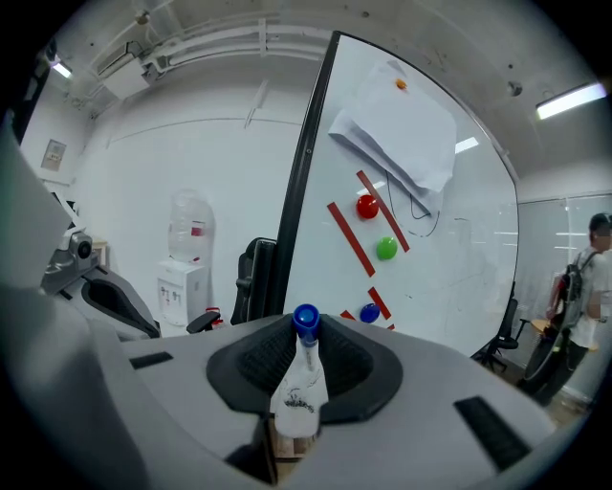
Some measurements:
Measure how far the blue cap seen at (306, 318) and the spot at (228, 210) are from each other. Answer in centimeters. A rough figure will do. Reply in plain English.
The 3D distance between the blue cap seen at (306, 318) and the spot at (228, 210) comes to 118 cm.
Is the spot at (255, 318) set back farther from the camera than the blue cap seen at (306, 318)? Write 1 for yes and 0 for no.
1
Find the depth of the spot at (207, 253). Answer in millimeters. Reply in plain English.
The distance between the lens and the spot at (207, 253) is 989 mm.
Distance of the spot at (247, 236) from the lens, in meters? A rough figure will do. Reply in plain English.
The spot at (247, 236) has a depth from the camera of 1.06 m.
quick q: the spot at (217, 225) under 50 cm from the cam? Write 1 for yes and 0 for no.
0
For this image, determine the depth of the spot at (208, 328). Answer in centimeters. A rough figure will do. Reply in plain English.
In this image, the depth of the spot at (208, 328) is roughly 66 cm.
